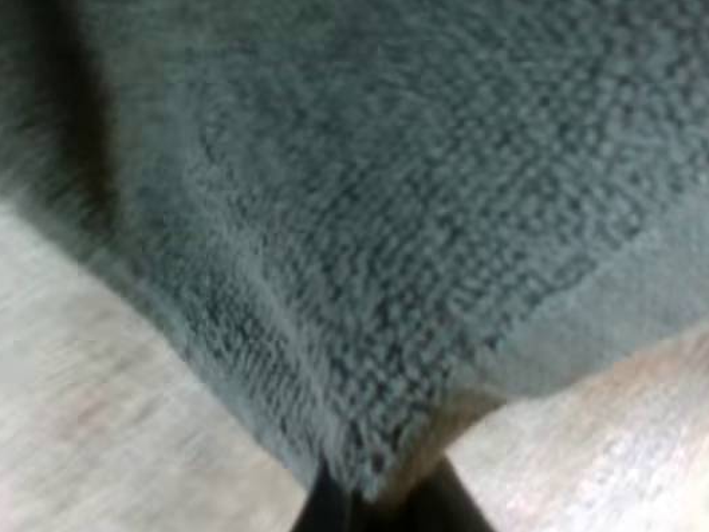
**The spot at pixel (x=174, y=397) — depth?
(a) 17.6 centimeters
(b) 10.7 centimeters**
(a) 17.6 centimeters

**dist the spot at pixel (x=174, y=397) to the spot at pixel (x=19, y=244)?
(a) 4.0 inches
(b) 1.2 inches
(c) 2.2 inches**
(c) 2.2 inches

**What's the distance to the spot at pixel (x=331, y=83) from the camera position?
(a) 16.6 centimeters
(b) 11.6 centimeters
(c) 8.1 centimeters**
(b) 11.6 centimeters

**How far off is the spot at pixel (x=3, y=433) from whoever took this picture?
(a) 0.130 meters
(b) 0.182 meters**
(b) 0.182 meters

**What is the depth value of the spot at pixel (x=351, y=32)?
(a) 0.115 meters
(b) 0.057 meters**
(a) 0.115 meters

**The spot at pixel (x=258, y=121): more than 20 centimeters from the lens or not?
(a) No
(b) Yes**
(a) No

